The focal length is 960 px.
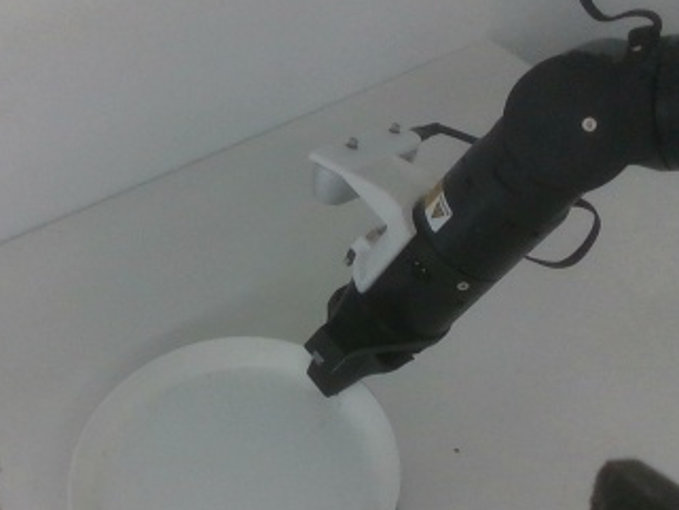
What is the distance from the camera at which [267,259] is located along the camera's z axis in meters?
0.725

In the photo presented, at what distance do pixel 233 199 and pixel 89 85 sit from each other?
0.147m

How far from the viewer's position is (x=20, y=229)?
72.6 cm

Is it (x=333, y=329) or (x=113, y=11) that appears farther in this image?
(x=113, y=11)

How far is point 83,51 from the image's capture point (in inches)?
26.28

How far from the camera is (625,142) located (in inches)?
15.58

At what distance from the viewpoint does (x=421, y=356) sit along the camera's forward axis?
673 millimetres

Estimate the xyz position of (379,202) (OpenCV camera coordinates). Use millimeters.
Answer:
(20, -27, 493)

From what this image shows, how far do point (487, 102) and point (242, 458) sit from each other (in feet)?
1.417

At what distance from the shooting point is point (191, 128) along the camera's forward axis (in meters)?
0.779

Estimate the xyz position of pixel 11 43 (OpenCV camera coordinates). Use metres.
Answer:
(-0.216, -0.139, 0.626)

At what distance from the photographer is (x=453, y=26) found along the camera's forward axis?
3.016 feet

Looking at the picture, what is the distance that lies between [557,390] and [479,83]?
1.134 ft

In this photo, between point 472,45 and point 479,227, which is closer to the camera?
point 479,227

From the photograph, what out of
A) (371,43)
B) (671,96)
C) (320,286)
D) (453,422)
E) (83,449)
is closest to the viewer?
(671,96)

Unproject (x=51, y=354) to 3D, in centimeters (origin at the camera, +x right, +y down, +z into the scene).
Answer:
(-19.9, 6.9, 64.9)

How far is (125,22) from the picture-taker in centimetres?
67.5

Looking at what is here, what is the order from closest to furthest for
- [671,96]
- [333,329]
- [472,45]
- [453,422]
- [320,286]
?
1. [671,96]
2. [333,329]
3. [453,422]
4. [320,286]
5. [472,45]

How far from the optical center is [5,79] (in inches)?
25.22

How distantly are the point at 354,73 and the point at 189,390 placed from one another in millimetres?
366

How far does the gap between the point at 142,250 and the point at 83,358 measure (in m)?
0.109

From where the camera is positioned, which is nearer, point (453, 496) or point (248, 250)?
point (453, 496)

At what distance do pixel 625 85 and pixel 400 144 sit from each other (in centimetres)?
16.8
